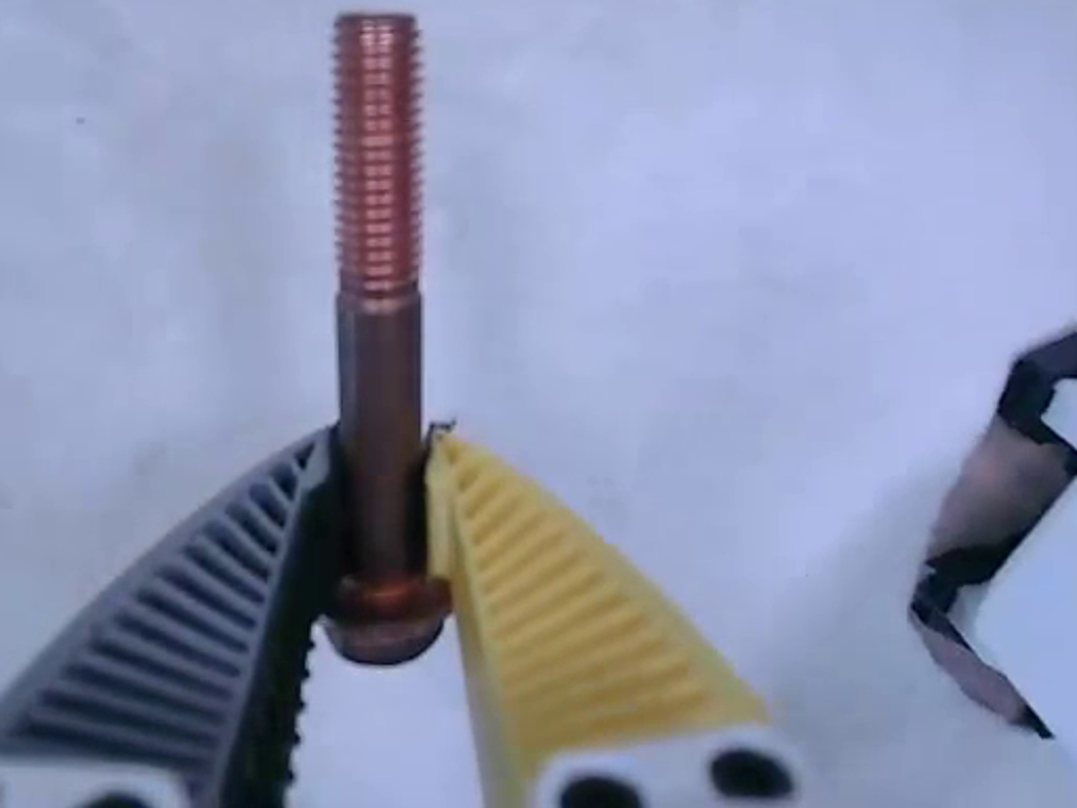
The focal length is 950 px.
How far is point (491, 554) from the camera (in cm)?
10.7
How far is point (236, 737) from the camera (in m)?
0.082
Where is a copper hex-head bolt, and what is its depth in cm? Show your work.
Location: (390, 611)
Edge pixels: (387, 663), (394, 15)
Span in pixels = √((394 − 387)² + (663 − 15)²) = 648 px
Actual span ≈ 8.2 cm
Distance from the camera = focal length × actual span ÷ span in pixels = 950 × 8.2 ÷ 648 = 12.0 cm
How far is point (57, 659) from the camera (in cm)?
9.0
